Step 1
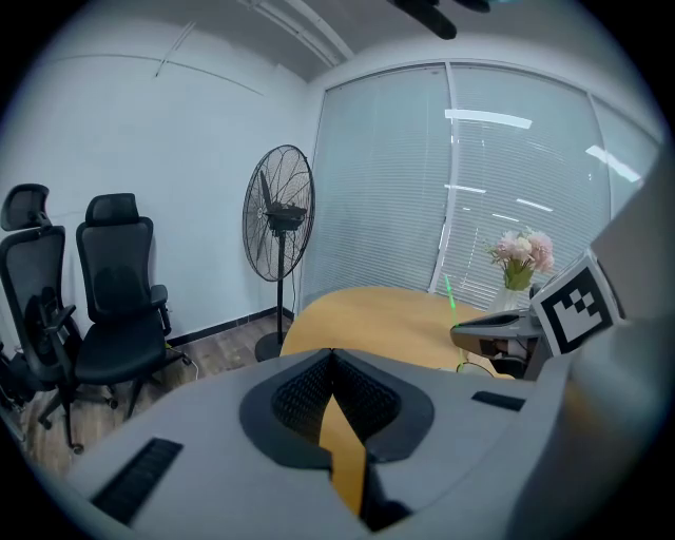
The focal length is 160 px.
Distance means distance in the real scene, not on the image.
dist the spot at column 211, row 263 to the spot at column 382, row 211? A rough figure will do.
around 1387 mm

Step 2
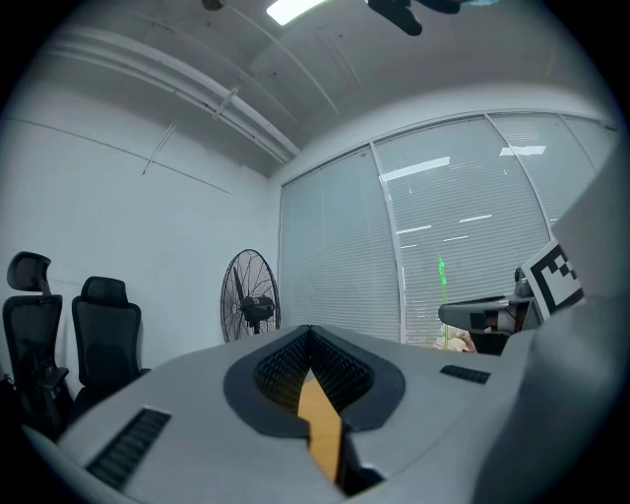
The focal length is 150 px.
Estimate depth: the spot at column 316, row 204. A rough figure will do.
around 1449 mm

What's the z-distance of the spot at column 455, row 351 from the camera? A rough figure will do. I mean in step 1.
around 373 mm

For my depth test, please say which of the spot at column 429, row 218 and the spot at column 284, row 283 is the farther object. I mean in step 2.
the spot at column 284, row 283

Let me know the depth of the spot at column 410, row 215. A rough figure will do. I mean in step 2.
around 929 mm

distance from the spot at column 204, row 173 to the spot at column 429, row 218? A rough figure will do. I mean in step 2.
around 2099 mm

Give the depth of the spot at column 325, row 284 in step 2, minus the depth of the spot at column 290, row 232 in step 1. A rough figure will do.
202 mm

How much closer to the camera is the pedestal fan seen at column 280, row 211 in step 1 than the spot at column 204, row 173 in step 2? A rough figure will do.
420 mm

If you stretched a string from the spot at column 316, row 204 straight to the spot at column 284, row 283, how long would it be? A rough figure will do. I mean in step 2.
around 867 mm

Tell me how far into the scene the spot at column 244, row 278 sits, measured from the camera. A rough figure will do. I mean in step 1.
around 1398 mm

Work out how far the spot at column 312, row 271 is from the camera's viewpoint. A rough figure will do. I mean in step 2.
around 1321 mm

